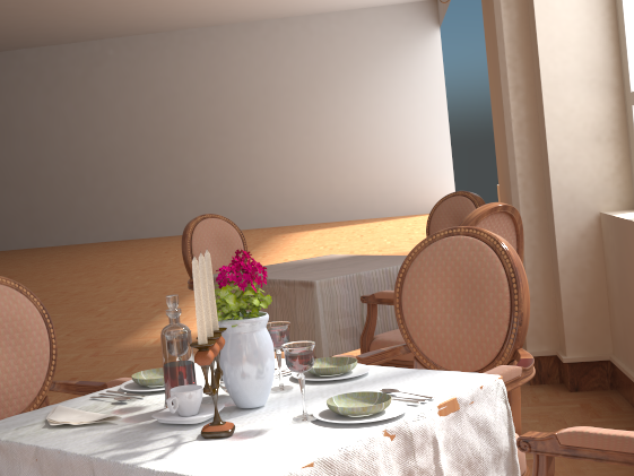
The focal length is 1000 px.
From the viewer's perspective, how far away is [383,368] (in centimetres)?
223

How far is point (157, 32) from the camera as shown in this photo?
63.0ft

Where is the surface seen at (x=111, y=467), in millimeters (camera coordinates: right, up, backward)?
(-341, -380, -1661)

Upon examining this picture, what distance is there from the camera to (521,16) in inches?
187

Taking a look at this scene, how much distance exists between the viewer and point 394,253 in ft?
39.1

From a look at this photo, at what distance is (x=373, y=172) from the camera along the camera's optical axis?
19211 millimetres

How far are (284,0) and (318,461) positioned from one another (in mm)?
16154

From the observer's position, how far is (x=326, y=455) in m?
1.61

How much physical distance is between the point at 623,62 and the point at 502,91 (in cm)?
56

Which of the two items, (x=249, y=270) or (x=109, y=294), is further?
(x=109, y=294)

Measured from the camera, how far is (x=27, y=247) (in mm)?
19818

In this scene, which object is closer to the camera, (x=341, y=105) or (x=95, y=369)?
(x=95, y=369)

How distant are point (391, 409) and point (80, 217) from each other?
729 inches

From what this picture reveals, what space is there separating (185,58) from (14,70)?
3532mm

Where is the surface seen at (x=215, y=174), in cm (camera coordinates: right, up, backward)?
(-198, 123, -1944)

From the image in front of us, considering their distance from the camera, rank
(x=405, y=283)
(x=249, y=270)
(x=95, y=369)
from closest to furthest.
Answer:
1. (x=249, y=270)
2. (x=405, y=283)
3. (x=95, y=369)

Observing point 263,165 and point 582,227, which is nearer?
point 582,227

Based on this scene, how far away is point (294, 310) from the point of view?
4102 mm

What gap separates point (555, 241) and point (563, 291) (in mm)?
226

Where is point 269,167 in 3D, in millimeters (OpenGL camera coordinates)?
(-920, 1357, -19353)

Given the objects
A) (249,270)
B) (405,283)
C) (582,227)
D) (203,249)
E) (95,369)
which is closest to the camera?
(249,270)

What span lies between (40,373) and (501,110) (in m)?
2.95

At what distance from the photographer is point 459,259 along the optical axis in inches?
106
